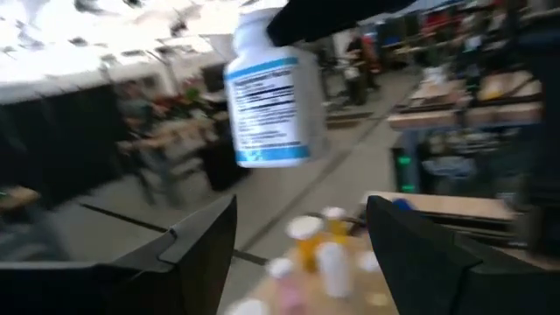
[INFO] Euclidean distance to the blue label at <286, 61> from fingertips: 8 cm.
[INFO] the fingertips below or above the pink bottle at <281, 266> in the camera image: Above.
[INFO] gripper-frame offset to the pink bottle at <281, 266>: 1 cm left, then 18 cm down, then 18 cm forward.
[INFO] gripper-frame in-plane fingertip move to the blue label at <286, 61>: 1 cm left, then 5 cm up.
